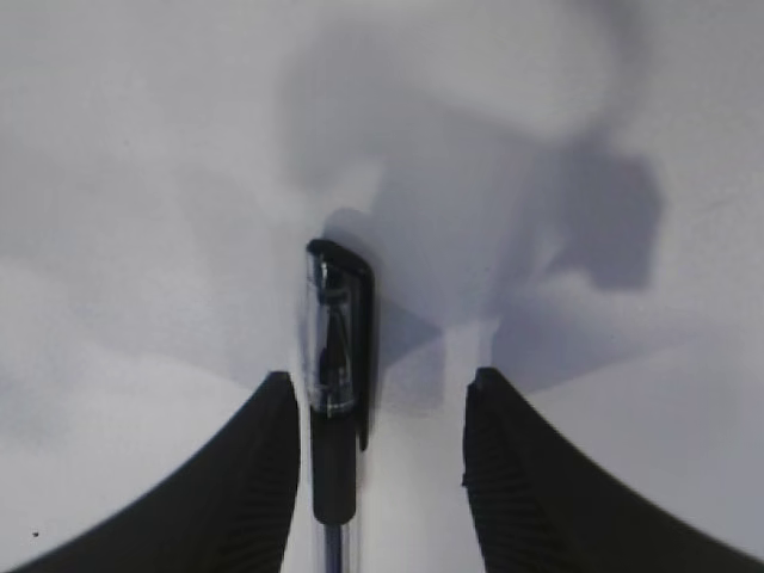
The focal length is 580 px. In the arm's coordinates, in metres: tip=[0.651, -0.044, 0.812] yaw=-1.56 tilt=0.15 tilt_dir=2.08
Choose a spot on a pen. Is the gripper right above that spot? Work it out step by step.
Pen: at (334, 388)
Where the gripper would land: (381, 368)
Gap right in the image ≈ -0.009 m
Gap up in the image ≈ -0.002 m
Image right, in the arm's axes = (cos(yaw), sin(yaw)) = (cos(-1.56), sin(-1.56)) = (0.011, -1.000)
Image up, in the arm's axes = (-sin(yaw), cos(yaw)) = (1.000, 0.011)
Move = gap right · image right + gap up · image up = -0.009 · (0.011, -1.000) + (-0.002) · (1.000, 0.011) = (-0.002, 0.009) m
Goal = tip + move = (0.651, -0.044) + (-0.002, 0.009) = (0.649, -0.035) m
Length of the move = √((-0.002)² + 0.009²) = 0.009 m
Lined up (within 0.02 m)? 0.009 < 0.02, so yes
